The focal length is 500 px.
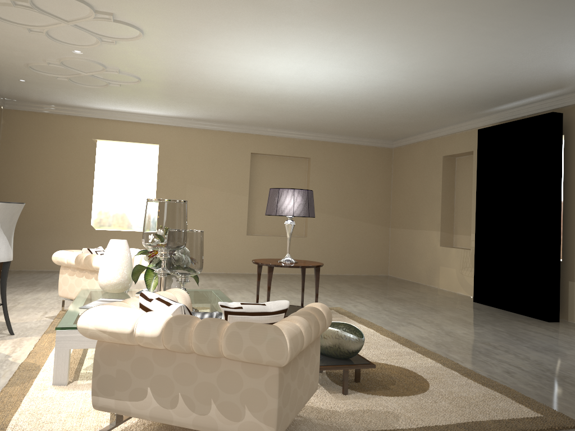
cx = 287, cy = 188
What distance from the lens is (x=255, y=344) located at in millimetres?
1651

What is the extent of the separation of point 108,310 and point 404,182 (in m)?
7.04

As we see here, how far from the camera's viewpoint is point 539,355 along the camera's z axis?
3.66 m

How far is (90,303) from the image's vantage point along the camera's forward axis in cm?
297

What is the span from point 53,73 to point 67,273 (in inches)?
96.5

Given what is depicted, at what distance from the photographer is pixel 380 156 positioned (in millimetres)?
8729

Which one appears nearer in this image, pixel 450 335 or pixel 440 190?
pixel 450 335

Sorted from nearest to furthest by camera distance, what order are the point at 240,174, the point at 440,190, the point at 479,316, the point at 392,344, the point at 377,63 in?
the point at 392,344 → the point at 377,63 → the point at 479,316 → the point at 440,190 → the point at 240,174

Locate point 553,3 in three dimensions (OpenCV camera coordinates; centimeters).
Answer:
(169, -118, 316)

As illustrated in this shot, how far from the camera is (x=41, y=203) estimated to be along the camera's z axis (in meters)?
7.11

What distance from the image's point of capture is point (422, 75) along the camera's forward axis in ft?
15.9

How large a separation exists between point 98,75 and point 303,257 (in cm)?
435

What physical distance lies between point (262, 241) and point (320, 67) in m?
3.94

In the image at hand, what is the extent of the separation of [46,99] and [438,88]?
5.11 m

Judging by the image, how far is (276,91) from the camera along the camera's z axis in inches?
226

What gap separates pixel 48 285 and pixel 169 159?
2.64 m

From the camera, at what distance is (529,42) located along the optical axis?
3.85m

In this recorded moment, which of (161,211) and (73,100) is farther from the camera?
(73,100)

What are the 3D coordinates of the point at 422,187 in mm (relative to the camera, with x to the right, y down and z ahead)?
(2129, -27, 7841)

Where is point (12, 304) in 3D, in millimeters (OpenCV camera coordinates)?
(-2539, 1068, 4592)

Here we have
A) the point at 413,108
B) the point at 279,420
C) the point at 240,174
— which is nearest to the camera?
the point at 279,420

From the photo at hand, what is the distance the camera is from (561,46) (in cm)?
389

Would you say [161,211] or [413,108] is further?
[413,108]
